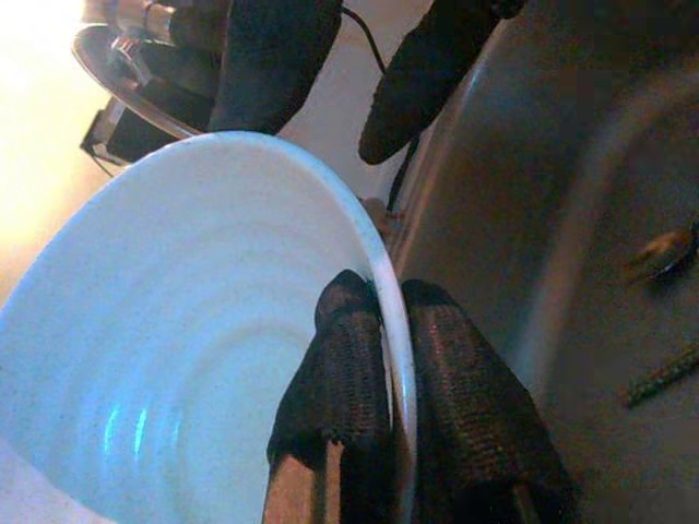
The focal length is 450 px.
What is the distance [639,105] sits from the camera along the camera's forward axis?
0.429 m

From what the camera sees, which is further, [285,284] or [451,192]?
[451,192]

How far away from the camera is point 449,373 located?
0.064 m

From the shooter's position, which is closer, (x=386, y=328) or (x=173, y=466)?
(x=386, y=328)

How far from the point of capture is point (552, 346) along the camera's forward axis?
0.410m

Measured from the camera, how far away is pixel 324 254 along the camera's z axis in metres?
0.122

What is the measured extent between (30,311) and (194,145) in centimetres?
9.0

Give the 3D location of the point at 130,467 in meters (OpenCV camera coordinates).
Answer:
(-0.079, 0.071, 0.153)

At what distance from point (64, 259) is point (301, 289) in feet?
0.284

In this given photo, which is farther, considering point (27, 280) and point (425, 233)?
point (425, 233)

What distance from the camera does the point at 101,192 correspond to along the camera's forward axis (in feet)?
0.470

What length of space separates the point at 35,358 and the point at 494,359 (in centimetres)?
16.0

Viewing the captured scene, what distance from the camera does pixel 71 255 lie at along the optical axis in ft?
0.498

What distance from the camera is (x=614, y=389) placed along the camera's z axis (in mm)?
331

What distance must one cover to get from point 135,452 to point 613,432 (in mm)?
314

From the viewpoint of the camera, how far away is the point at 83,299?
15.8cm

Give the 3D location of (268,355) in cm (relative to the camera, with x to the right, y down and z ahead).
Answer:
(-2.9, 3.0, 14.7)

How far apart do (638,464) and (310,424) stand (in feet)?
1.050

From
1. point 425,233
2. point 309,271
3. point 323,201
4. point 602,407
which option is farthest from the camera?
point 425,233

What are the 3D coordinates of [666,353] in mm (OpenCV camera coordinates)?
(214, 61, 302)

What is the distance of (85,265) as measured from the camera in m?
0.154

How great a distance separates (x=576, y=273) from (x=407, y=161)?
0.240 metres

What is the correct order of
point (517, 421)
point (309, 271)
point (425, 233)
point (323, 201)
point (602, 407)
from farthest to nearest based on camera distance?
1. point (425, 233)
2. point (602, 407)
3. point (309, 271)
4. point (323, 201)
5. point (517, 421)
